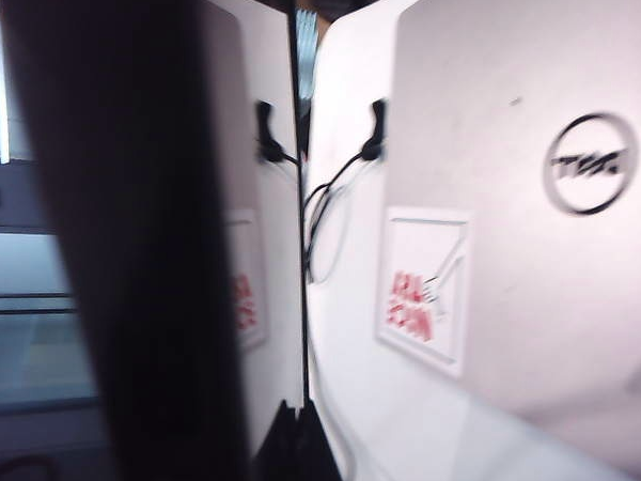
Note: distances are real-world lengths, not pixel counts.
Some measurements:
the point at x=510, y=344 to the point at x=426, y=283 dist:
73 mm
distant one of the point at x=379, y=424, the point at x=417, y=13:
The point at x=379, y=424
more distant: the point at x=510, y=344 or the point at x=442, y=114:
The point at x=442, y=114
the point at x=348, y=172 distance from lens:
453 mm
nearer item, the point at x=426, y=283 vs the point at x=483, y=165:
The point at x=483, y=165
